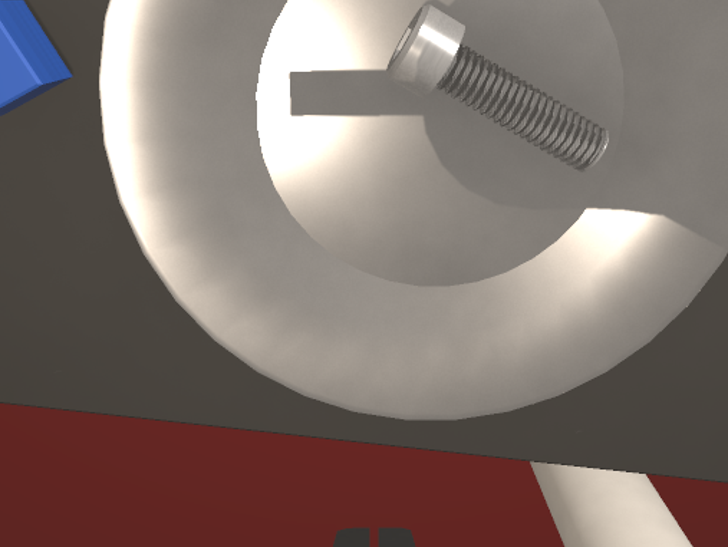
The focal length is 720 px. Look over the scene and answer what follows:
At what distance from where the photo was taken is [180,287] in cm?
29.7

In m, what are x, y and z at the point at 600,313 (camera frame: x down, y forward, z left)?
(0.017, 0.314, -0.103)

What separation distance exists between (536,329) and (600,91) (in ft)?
0.346

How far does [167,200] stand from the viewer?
0.288 m

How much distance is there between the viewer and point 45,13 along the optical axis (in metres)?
0.279

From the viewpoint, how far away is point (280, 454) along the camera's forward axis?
1138 millimetres

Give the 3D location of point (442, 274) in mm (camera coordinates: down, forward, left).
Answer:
(1, 318, -35)

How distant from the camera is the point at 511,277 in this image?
318 millimetres

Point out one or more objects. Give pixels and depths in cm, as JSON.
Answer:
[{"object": "plate", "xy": [430, 198], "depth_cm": 30.6}, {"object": "bolt", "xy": [490, 89], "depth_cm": 26.6}]

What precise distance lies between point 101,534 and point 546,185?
1.098 metres

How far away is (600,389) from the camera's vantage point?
1.133 ft

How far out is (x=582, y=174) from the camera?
30.4cm

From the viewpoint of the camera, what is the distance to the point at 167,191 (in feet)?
0.944
